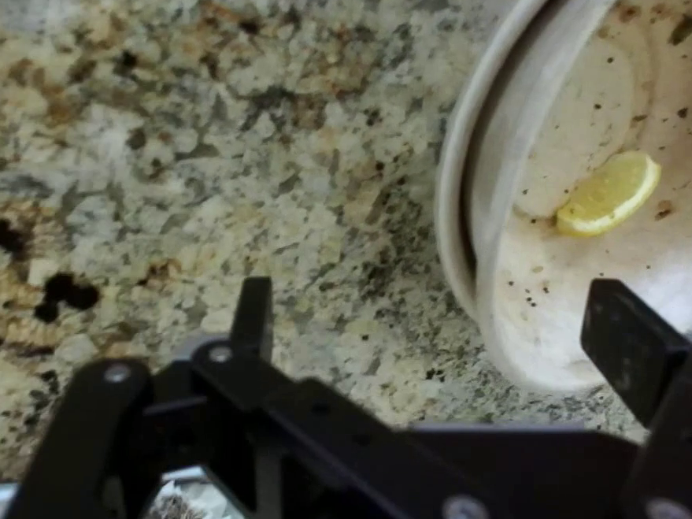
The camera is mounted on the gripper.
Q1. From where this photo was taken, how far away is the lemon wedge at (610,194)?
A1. About 28 centimeters

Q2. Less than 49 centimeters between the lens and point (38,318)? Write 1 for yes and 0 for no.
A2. 1

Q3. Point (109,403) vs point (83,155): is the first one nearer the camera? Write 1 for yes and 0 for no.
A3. 1

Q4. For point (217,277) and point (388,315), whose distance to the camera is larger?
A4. Point (388,315)

